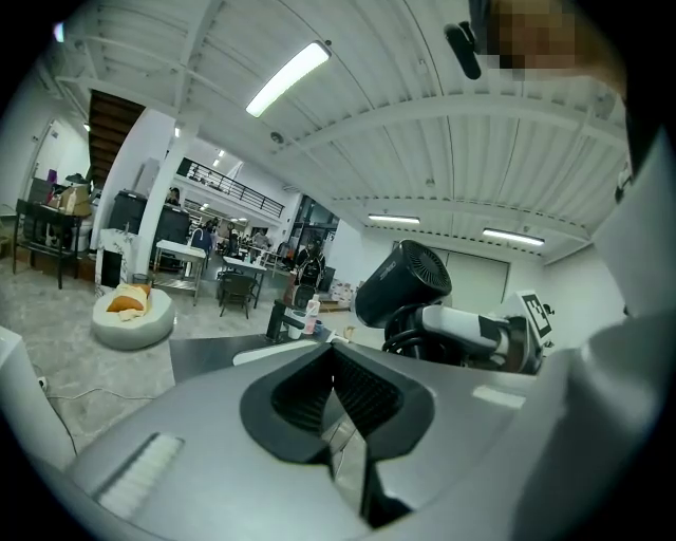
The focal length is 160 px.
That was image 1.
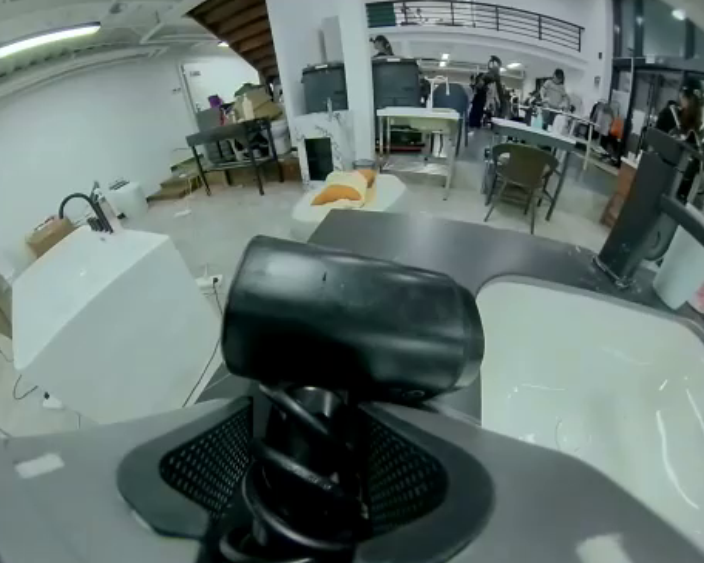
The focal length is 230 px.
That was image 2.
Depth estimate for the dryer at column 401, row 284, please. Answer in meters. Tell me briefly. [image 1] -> 0.140 m.
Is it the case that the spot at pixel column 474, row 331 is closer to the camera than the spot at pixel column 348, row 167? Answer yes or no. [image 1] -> Yes
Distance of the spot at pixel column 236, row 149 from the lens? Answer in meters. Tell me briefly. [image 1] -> Roughly 2.127 m from the viewpoint.
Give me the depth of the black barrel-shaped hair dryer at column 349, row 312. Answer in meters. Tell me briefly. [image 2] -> 0.094 m from the camera.
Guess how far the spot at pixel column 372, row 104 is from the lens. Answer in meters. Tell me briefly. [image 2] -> Estimated at 2.022 m.
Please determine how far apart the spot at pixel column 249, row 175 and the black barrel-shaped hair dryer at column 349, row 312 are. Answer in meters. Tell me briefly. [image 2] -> Around 3.466 m.
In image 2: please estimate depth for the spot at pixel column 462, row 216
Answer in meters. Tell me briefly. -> About 1.958 m from the camera.
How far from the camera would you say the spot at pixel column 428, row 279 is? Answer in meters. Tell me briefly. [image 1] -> Somewhere near 0.131 m.
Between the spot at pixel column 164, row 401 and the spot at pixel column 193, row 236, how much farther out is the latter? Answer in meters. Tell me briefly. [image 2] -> 1.214 m, approximately.
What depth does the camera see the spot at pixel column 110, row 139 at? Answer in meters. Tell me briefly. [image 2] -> It's about 2.098 m away.
